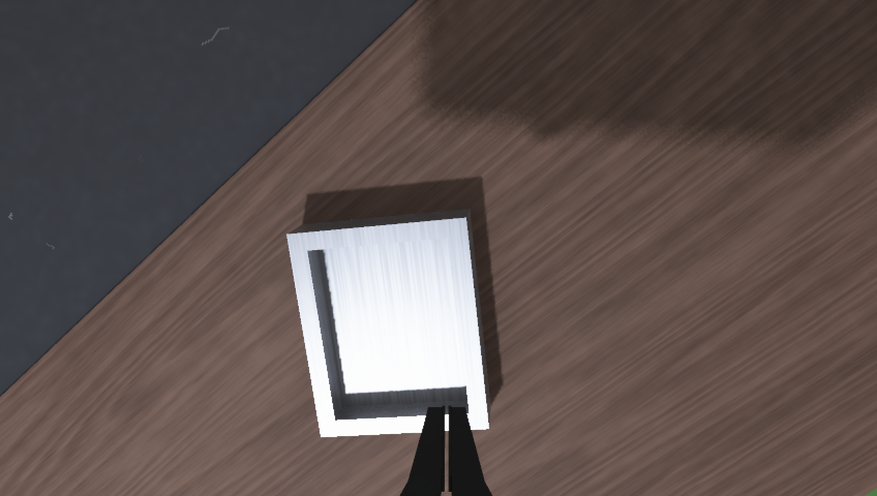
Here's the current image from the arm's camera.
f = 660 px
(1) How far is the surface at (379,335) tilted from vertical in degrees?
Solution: 90 degrees
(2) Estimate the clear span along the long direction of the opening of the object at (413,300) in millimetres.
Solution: 70 mm
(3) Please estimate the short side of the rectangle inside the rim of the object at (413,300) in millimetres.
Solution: 54 mm
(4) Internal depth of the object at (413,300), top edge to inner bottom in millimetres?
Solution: 12 mm
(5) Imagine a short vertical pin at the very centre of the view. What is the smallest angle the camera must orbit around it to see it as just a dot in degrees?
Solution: 15 degrees
